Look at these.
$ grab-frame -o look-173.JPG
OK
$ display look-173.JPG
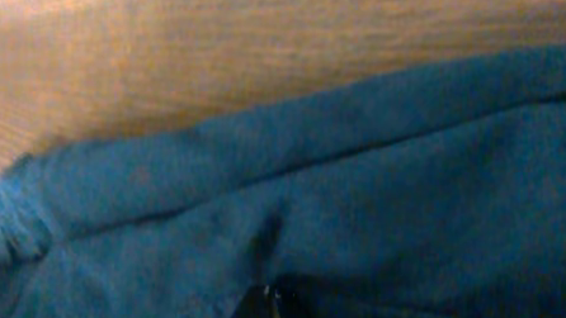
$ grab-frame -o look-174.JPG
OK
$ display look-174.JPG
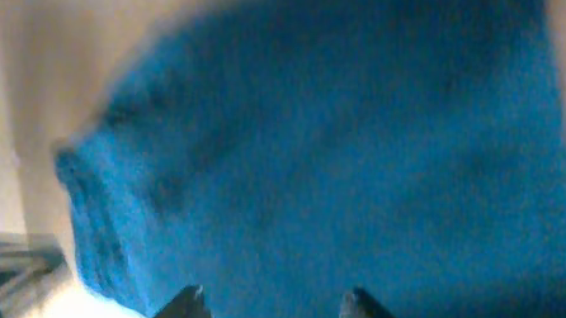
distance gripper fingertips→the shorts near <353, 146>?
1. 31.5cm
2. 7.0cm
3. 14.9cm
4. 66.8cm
3. 14.9cm

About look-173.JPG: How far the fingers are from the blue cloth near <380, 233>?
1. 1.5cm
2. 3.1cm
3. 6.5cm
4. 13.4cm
2. 3.1cm

